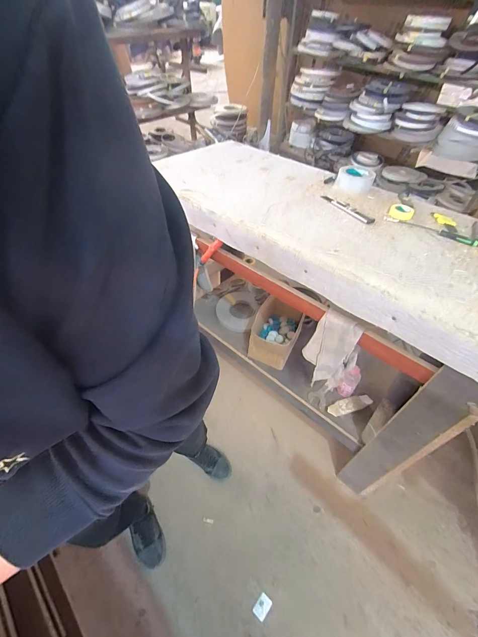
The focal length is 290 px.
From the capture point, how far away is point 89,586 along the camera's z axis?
994 millimetres

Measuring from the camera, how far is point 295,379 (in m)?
1.17

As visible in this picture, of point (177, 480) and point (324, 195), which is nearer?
point (324, 195)

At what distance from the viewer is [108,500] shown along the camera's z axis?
9.49 inches

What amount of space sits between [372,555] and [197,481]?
2.284 feet

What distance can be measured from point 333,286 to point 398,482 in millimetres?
978

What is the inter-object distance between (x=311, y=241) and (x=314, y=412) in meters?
0.66

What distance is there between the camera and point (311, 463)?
1.25 m

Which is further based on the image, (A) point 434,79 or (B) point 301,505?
(A) point 434,79

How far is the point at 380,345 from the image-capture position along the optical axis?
0.73 metres

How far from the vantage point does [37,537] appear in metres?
0.22

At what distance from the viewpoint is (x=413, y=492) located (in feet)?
3.86

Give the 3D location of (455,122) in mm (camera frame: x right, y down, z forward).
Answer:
(1505, -1368, 2023)

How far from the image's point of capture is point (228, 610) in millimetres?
963

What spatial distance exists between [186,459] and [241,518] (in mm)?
313

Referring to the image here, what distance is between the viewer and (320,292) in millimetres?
722

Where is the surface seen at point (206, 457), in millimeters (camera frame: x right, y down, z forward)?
(-135, 567, 1187)

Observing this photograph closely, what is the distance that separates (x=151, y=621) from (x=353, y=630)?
25.77 inches

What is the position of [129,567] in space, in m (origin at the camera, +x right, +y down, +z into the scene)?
(-0.386, 0.874, 1.021)

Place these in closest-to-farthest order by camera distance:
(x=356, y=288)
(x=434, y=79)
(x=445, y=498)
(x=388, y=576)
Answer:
(x=356, y=288) < (x=388, y=576) < (x=445, y=498) < (x=434, y=79)

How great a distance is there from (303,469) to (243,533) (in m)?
0.34

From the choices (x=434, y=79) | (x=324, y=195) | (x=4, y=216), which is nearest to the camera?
(x=4, y=216)

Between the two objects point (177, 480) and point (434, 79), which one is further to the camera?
point (434, 79)
